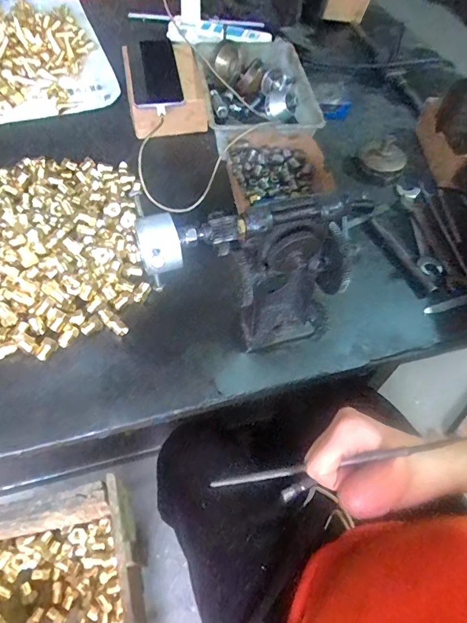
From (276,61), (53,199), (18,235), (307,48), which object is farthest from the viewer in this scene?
(307,48)

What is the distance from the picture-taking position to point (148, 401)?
1.473 feet

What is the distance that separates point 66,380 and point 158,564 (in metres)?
0.612

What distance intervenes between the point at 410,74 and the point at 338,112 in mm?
270

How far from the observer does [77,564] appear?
1.674ft

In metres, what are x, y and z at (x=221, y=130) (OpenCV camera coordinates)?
(-0.018, -0.262, 0.610)

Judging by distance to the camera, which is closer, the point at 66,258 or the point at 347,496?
the point at 347,496

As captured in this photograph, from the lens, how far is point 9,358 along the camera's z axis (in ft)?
1.507

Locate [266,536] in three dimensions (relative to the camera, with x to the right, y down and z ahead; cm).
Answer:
(3.9, 26.8, 50.3)

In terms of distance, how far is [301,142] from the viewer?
2.071 feet

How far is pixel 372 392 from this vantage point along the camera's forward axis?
627 mm

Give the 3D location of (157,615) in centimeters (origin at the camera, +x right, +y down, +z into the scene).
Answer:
(-15.0, 60.1, 83.4)

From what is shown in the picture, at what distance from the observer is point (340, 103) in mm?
747

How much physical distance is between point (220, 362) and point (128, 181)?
318 mm

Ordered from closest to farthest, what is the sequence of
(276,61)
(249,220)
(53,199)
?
1. (249,220)
2. (53,199)
3. (276,61)

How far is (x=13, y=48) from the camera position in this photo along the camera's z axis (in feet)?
2.464

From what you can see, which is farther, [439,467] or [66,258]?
[66,258]

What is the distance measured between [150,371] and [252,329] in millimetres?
125

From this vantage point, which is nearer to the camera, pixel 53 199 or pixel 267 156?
pixel 53 199

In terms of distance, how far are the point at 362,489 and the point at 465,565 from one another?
7.1cm

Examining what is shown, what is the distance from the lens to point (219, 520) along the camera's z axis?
20.35 inches

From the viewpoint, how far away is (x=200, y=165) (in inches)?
27.87

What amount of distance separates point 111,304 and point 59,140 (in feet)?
1.182
